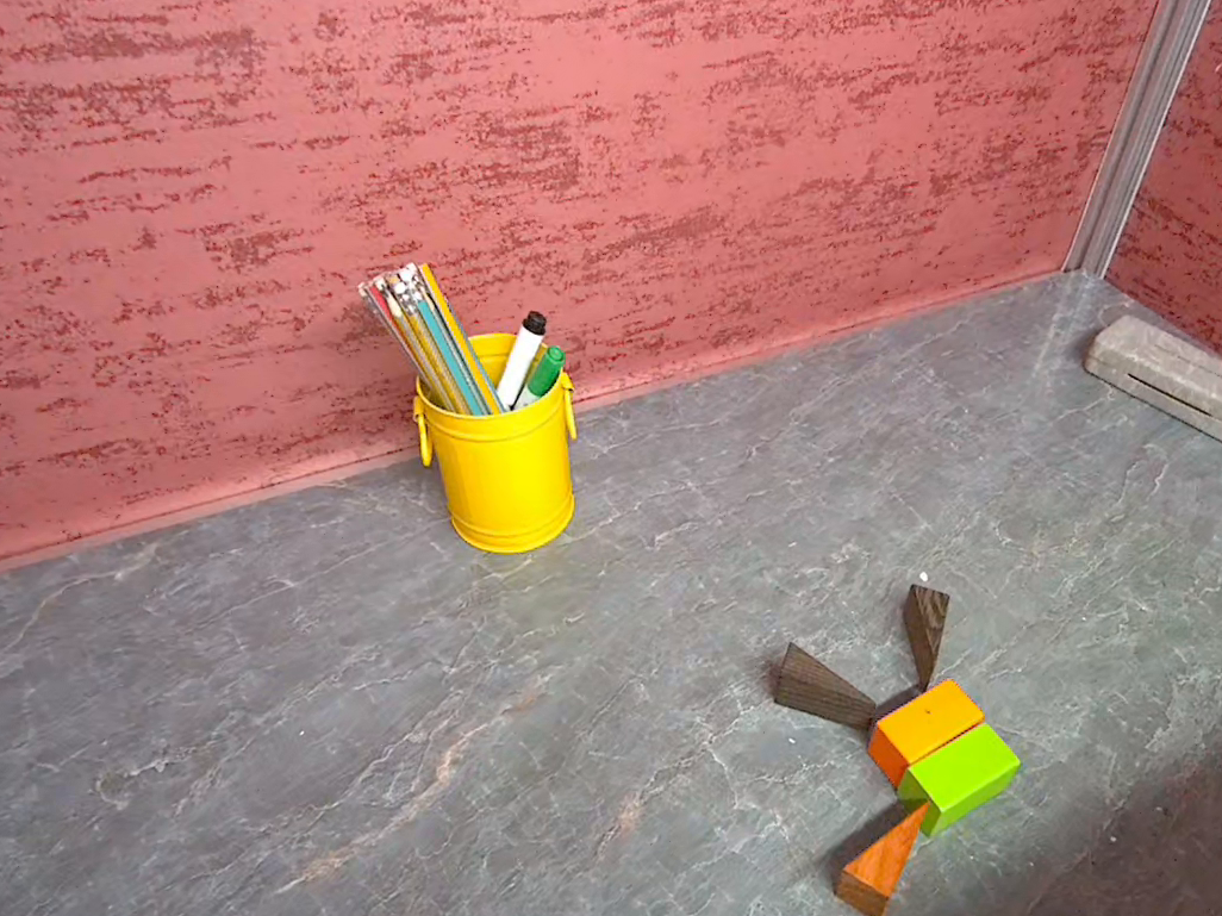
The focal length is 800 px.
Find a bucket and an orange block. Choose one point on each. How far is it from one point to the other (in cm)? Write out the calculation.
Bucket: at (502, 455), depth ~ 53.1 cm
Orange block: at (937, 718), depth ~ 47.1 cm
Gap across the image ~ 31.0 cm
Depth gap = 53.1 - 47.1 = 6.0 cm
Straight-line distance = sqrt(gap across the image**2 + depth gap**2) = sqrt(31.0**2 + 6.0**2) = 31.6 cm
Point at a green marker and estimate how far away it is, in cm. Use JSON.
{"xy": [549, 361], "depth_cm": 53.1}
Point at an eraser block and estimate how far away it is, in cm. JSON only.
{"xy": [1145, 361], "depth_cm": 72.7}
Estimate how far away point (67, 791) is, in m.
0.45
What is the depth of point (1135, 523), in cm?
63.4
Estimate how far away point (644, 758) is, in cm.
48.2
